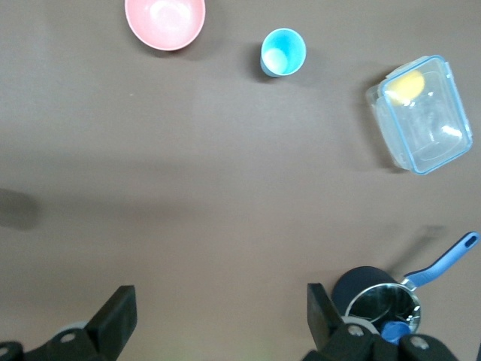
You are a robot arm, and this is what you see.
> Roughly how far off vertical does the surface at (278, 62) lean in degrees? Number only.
82
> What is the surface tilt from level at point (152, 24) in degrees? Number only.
21
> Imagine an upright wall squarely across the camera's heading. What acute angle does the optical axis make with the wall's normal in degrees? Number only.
79
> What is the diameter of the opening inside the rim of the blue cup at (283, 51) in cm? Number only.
6.8
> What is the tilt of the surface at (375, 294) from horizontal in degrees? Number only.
8
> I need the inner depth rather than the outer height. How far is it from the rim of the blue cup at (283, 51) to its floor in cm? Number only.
4.9
